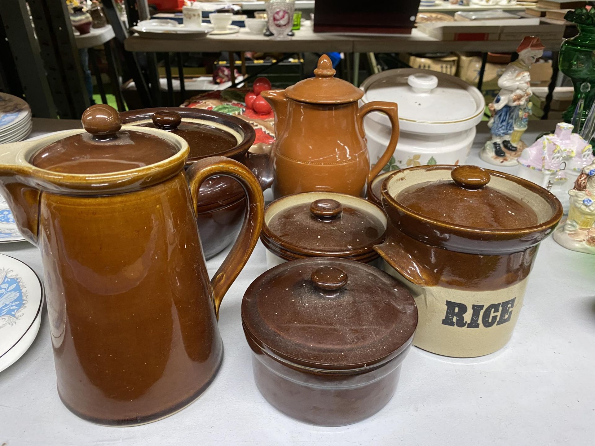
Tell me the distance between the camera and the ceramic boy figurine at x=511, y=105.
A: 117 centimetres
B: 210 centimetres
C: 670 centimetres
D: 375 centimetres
A
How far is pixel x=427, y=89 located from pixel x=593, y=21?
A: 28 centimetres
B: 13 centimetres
A
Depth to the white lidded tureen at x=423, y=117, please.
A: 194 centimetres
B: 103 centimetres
B
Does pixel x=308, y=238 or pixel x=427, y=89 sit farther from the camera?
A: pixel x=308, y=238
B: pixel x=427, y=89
B
